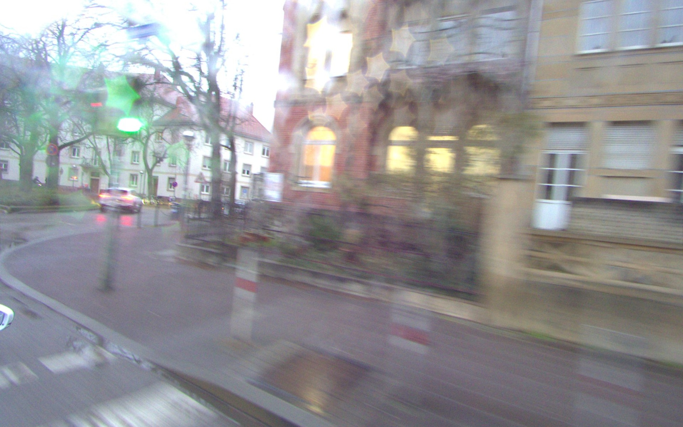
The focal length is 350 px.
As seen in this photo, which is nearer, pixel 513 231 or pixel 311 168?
pixel 513 231

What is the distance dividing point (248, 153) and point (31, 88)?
99.5 ft

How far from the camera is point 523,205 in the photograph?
4.74m

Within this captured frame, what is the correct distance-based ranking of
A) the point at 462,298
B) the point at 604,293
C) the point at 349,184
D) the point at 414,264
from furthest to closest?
the point at 349,184
the point at 414,264
the point at 462,298
the point at 604,293

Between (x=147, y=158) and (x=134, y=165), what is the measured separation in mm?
8570

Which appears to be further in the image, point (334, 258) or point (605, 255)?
point (334, 258)

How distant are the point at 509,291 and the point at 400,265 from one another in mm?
2445

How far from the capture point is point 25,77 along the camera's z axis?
2055 centimetres

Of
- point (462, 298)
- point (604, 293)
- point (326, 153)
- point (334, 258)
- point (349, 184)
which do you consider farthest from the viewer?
point (326, 153)

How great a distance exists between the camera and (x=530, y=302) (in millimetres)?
4734

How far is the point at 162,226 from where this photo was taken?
1584 cm

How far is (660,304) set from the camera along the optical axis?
4.10 m

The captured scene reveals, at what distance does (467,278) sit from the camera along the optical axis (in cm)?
556

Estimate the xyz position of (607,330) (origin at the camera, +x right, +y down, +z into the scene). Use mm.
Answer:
(3269, 1276, 4338)

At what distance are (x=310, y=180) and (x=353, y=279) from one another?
8132 millimetres

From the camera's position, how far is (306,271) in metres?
6.33

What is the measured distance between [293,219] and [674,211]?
29.4 ft

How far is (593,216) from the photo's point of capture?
7.72m

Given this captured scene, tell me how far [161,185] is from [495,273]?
49.1 meters

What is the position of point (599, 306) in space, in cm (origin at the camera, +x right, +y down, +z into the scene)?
(320, 100, 438)

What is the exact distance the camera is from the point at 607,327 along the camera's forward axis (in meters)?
4.33

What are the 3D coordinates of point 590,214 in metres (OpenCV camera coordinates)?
(5.46, -0.19, 7.75)

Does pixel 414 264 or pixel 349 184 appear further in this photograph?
pixel 349 184
